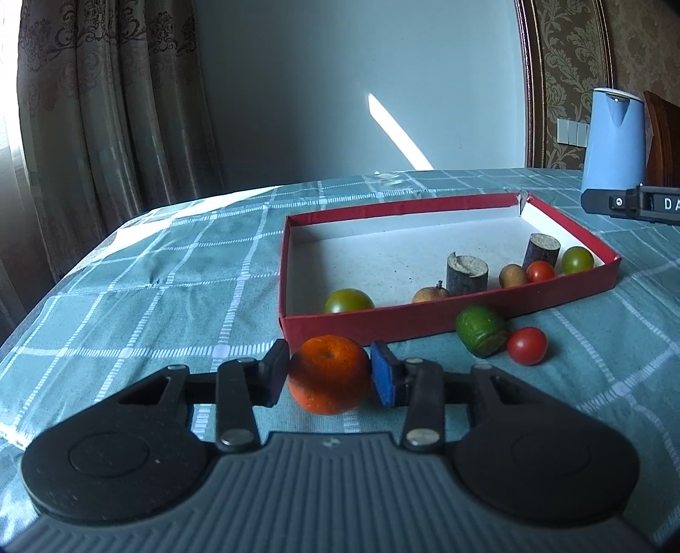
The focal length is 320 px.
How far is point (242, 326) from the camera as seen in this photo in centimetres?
24.7

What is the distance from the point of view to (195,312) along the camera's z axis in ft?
0.88

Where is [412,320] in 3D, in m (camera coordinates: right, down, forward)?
(0.053, 0.034, 0.203)

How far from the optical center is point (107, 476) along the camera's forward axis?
0.04 m

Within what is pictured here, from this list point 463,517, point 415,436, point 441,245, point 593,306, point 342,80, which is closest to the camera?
point 463,517

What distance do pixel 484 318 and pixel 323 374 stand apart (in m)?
0.12

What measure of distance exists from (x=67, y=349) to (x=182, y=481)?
0.30 m

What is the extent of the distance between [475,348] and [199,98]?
1338mm

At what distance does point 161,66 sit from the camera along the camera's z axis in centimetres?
86.4

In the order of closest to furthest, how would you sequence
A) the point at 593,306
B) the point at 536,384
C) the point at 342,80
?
1. the point at 536,384
2. the point at 593,306
3. the point at 342,80

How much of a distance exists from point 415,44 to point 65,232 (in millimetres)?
1270

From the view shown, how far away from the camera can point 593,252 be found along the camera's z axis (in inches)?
9.91

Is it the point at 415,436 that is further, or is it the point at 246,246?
the point at 246,246

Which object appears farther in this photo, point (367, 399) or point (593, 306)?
point (593, 306)

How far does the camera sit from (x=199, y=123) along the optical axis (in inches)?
44.51

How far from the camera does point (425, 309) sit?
0.20m

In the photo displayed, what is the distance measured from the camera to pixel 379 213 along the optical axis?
1.200 feet

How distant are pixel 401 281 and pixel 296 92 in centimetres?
106.3

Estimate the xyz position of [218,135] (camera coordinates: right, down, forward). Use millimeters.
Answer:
(-474, -566, 1190)

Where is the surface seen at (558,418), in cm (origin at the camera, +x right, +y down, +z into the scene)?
(5.5, 3.6, 5.6)

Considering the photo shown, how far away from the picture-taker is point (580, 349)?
0.571ft

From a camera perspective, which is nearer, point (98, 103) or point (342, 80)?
point (98, 103)

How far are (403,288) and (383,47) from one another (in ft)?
3.45
